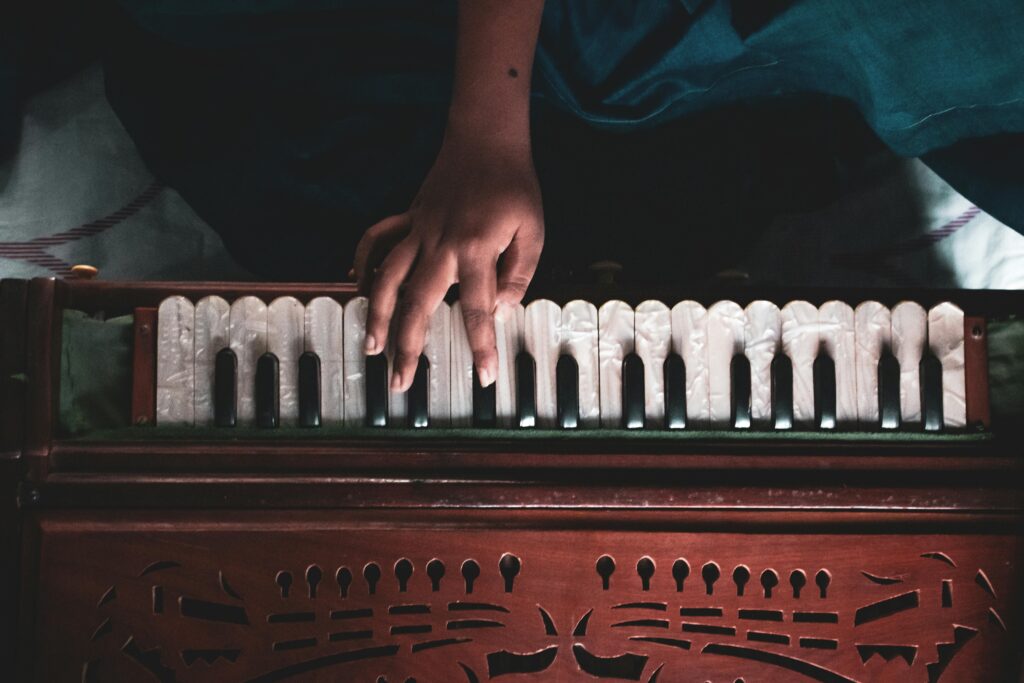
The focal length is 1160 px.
What's the camera's distance to the black key @ 225,388? Use cm.
=> 65.1
how far is it the harmonium keys @ 572,370 to the white key @ 247,351
Use cm.
=> 18.5
What distance is there between the black key @ 225,388 and pixel 810,315? Use cm.
=> 33.7
How distant is pixel 293,502 from pixel 388,576? Use cm.
=> 6.6
Depth reading at pixel 388,576? Use cm.
=> 63.9
